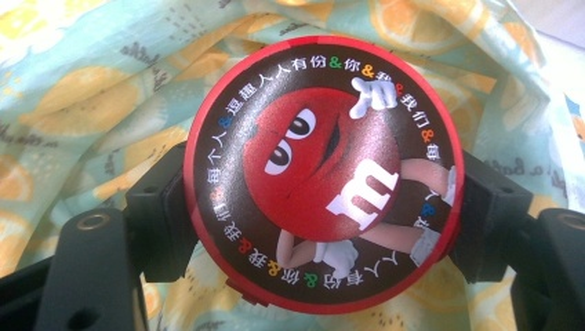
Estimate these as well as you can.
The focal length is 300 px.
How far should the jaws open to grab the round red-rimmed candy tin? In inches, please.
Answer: approx. 2.9 in
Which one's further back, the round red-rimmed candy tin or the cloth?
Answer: the cloth
